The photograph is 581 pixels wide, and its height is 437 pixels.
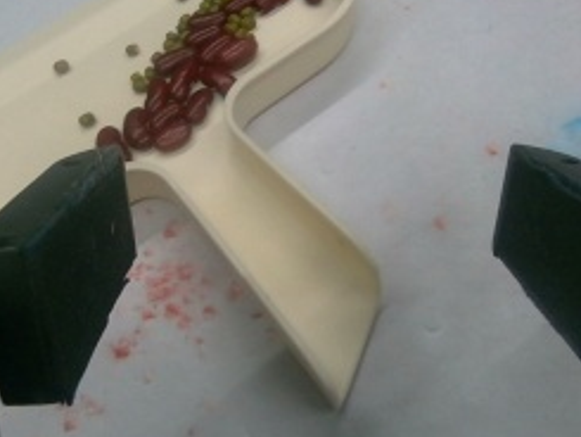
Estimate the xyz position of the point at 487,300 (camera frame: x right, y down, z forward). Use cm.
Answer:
(5.0, 2.1, 13.2)

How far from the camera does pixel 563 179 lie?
8.7 centimetres

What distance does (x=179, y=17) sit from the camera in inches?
7.89

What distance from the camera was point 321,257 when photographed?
0.144m

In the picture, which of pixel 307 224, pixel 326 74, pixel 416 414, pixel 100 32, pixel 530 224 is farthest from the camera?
pixel 100 32

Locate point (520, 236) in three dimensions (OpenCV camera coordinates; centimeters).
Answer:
(4.4, 0.3, 9.8)

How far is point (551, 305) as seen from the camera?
91 mm

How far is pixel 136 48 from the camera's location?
19.3 centimetres

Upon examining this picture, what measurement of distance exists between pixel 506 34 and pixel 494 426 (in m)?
0.126

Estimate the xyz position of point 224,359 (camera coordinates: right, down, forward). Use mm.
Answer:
(-17, 37, 134)

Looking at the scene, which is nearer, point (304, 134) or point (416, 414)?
point (416, 414)

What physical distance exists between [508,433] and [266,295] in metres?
0.066

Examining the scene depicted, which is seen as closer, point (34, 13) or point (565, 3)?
point (565, 3)

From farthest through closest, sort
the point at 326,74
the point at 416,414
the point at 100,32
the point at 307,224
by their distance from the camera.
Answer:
1. the point at 100,32
2. the point at 326,74
3. the point at 307,224
4. the point at 416,414

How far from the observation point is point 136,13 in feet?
0.677

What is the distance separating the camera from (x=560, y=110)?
156mm

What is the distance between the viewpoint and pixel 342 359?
0.425ft

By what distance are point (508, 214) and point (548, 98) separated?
78 millimetres

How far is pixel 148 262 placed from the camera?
15.2 cm

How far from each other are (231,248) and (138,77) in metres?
0.078

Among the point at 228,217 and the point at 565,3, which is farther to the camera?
the point at 565,3

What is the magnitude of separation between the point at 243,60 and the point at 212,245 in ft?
0.230
